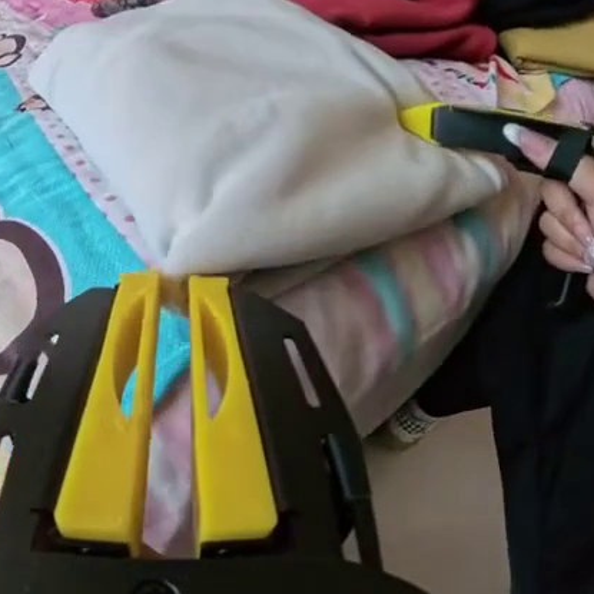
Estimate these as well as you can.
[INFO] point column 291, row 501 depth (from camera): 68 mm.
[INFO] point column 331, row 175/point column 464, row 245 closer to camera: Point column 331, row 175.
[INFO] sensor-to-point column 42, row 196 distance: 248 mm.
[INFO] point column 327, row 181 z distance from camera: 198 mm.
